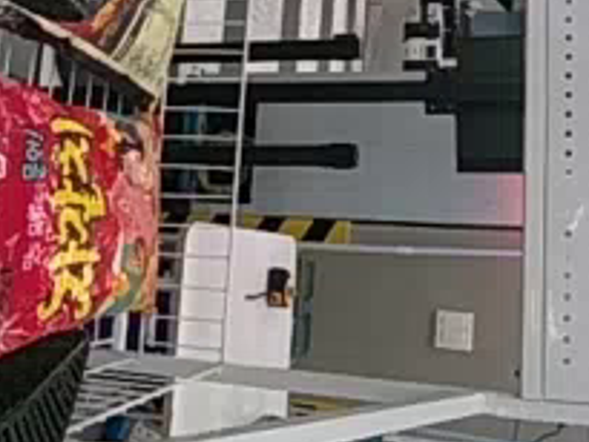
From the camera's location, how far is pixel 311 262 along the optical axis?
2.239 metres

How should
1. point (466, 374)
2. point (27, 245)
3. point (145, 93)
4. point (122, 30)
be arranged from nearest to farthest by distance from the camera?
point (27, 245), point (122, 30), point (145, 93), point (466, 374)

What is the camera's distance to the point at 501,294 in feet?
6.667

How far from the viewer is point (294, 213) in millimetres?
2268

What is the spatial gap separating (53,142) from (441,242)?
1.868 m

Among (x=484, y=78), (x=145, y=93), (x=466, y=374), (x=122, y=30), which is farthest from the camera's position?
(x=466, y=374)

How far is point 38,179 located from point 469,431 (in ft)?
6.369

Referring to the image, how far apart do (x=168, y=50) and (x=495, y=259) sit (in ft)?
5.715

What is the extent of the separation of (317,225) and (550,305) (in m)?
1.707

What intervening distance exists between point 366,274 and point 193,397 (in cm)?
118.9

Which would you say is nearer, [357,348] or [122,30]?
[122,30]

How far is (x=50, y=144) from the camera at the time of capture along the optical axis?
38.1 cm

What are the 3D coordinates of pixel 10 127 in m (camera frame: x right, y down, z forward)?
(-0.159, -0.053, 0.356)

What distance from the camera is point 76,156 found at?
0.405m

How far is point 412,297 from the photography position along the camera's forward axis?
6.965 ft

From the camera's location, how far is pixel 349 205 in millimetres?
2218

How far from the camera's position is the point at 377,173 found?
2195mm

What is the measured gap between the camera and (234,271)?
3.835ft

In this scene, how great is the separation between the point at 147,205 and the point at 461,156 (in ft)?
3.722

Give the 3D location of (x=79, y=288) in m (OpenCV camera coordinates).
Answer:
(-0.135, 0.042, 0.408)

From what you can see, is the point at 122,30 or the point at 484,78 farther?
the point at 484,78

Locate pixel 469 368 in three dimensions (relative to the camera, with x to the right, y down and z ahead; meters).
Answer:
(0.575, 0.481, 2.044)
